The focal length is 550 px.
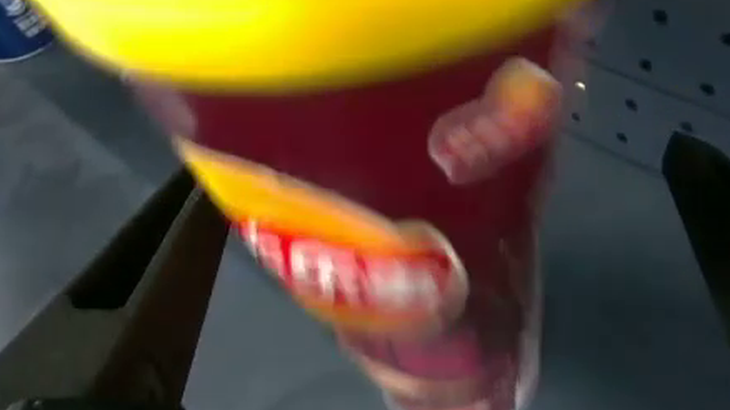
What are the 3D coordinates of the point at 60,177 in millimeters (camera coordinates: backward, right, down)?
(-304, -161, -15)

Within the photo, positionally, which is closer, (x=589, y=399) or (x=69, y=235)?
(x=589, y=399)

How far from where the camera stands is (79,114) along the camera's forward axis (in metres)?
0.329

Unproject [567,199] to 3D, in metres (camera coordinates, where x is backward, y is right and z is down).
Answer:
(-0.235, 0.089, -0.002)

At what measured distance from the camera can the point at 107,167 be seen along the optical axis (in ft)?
0.990

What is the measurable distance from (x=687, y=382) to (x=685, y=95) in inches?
4.08

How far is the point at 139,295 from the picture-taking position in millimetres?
83

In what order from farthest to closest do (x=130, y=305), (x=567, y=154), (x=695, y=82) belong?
1. (x=567, y=154)
2. (x=695, y=82)
3. (x=130, y=305)

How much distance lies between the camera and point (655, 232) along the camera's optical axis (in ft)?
0.715

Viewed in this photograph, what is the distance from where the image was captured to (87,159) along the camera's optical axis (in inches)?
12.12

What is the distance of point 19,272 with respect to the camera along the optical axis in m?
0.277

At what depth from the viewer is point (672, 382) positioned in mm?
186

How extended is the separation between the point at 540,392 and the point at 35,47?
1.239 ft

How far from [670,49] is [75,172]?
29.2 centimetres

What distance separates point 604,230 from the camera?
0.734 ft

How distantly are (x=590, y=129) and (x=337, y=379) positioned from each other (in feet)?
0.507

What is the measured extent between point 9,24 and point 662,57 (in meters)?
0.388

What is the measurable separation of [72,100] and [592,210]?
299 millimetres

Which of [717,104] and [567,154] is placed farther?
[567,154]

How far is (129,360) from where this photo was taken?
7.9 centimetres

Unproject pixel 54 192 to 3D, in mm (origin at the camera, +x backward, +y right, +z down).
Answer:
(-300, -162, -7)

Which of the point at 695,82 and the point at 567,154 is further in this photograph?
the point at 567,154

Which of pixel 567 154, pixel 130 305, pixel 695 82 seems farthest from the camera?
pixel 567 154
